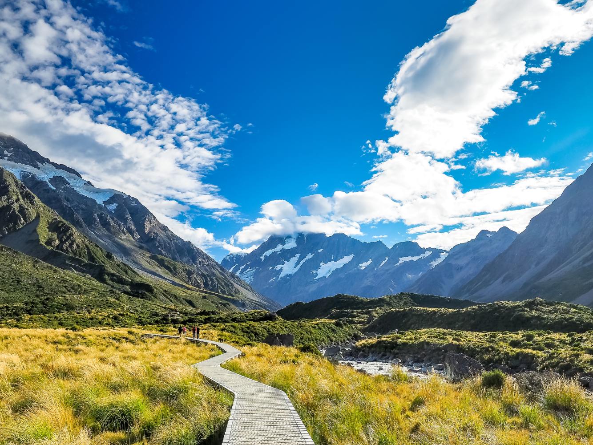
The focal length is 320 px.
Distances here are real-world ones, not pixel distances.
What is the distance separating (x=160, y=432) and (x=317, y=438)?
10.7ft

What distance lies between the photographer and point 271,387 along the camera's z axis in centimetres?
1001

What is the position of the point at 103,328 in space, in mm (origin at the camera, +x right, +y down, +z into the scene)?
(-24056, 13271, 40593)

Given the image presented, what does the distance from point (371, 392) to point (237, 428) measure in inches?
213

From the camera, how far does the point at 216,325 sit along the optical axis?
156 feet

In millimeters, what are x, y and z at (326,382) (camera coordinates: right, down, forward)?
(949, 5035, 10154)

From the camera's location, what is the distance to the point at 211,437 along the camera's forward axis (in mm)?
6849

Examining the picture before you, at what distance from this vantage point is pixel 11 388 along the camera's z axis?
889cm

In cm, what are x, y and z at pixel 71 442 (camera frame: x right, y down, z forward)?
(-379, 371, 547)

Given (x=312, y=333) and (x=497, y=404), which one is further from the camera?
(x=312, y=333)

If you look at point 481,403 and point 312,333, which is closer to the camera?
point 481,403

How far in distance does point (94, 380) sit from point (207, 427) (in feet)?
15.2

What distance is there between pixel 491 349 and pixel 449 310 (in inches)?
1509

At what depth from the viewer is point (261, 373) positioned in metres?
12.7

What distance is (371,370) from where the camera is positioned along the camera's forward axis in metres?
23.4

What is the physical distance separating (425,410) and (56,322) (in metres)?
55.5

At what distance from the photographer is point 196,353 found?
20195mm

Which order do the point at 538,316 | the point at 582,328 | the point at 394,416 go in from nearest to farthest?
the point at 394,416 → the point at 582,328 → the point at 538,316

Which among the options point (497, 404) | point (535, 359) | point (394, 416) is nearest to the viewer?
point (394, 416)

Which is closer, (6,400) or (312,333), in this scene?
(6,400)

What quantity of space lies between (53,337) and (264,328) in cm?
2569

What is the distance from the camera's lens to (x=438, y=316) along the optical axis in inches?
2272

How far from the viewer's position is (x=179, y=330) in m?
34.8
